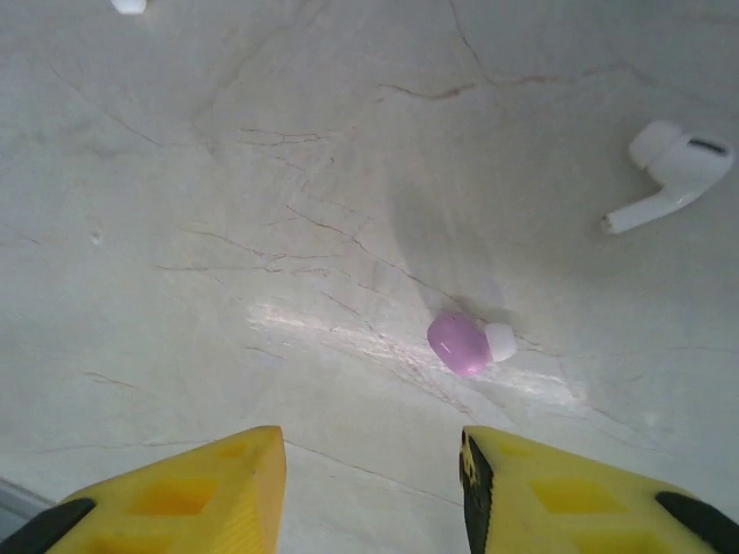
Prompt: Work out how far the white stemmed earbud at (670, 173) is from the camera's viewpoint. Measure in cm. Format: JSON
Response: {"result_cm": 11.5}

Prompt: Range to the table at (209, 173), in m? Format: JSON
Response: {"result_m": 0.171}

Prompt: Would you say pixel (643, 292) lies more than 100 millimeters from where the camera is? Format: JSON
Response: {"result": true}

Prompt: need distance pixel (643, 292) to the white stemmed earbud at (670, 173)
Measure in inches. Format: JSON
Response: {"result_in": 1.4}

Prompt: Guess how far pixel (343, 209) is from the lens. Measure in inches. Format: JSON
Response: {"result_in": 6.2}

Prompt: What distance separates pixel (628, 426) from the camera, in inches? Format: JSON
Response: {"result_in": 5.7}

